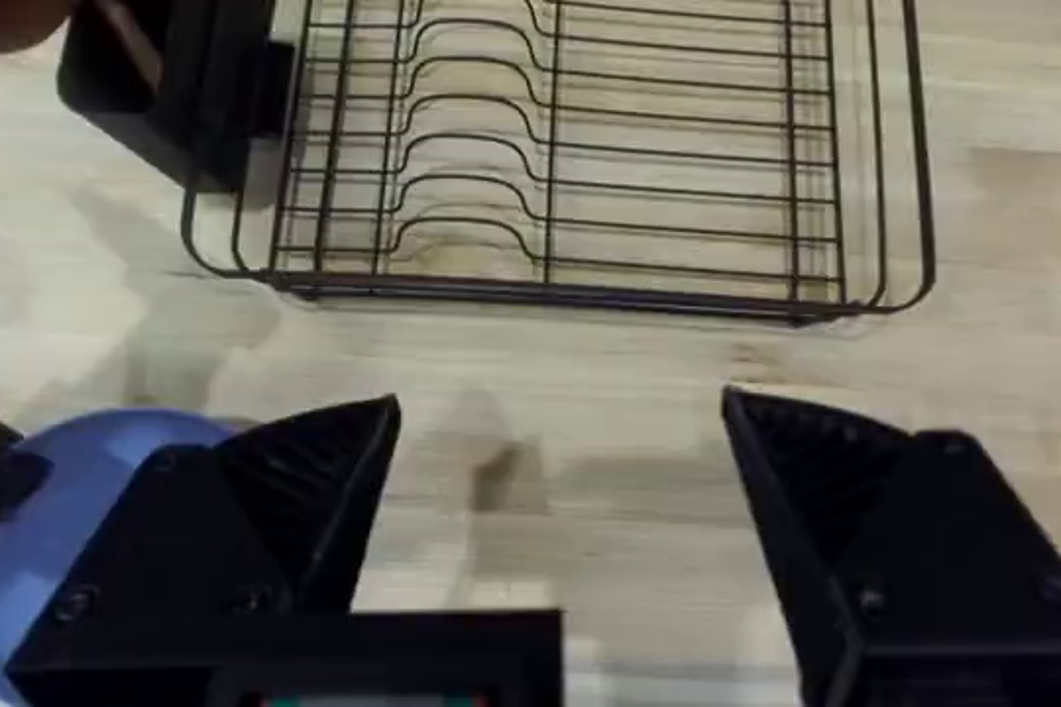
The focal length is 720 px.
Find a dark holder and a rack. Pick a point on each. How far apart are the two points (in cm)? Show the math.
Dark holder: pixel (185, 124), depth ≈ 37.7 cm
Rack: pixel (584, 154), depth ≈ 49.4 cm
Gap in the image plane ≈ 21.6 cm
Depth gap = 49.4 - 37.7 = 11.7 cm
Straight-line distance = √(gap in the image plane² + depth gap²) = √(21.6² + 11.7²) = 24.6 cm
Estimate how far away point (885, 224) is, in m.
0.49
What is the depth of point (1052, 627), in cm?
11.0
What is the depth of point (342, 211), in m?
0.47
